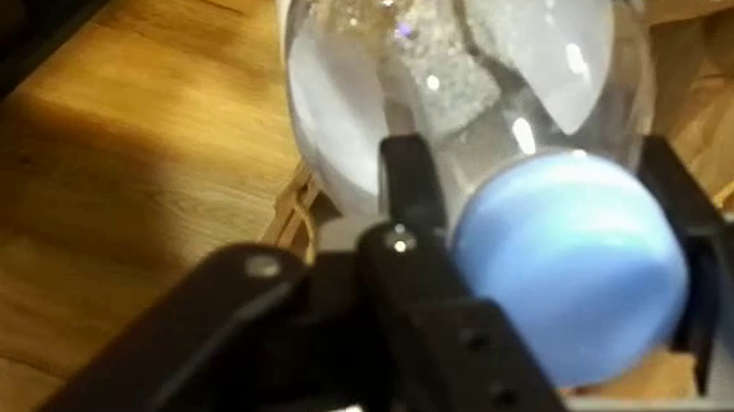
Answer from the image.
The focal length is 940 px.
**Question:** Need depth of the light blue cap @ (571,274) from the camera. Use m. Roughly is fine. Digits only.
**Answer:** 0.14

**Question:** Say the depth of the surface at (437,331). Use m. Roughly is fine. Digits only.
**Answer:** 0.10

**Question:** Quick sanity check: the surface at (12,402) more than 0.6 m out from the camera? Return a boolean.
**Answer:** true

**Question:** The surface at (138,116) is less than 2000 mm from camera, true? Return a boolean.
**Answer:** true

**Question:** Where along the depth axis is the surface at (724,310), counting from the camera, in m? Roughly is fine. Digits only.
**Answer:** 0.12

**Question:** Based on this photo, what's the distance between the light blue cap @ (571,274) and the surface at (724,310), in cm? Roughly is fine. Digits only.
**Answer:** 2

